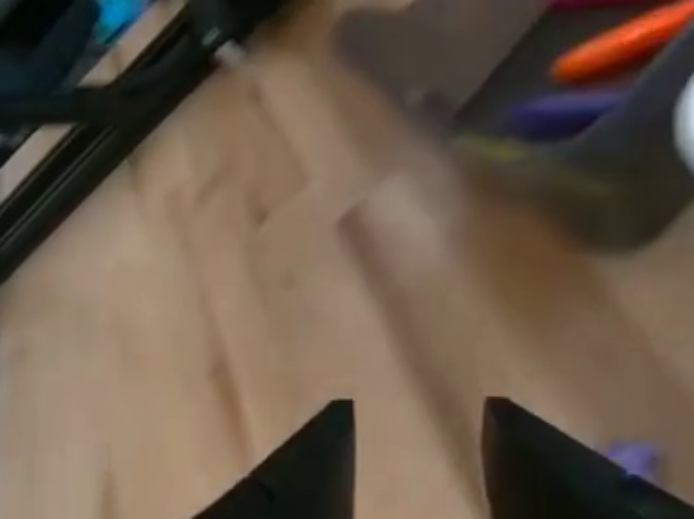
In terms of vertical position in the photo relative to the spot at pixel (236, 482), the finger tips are further up.
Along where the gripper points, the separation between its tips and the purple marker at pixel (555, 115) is 6.8 in.
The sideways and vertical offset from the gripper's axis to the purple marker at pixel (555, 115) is 2.7 in right and 1.9 in up.
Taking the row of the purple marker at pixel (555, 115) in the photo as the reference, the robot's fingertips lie below it.
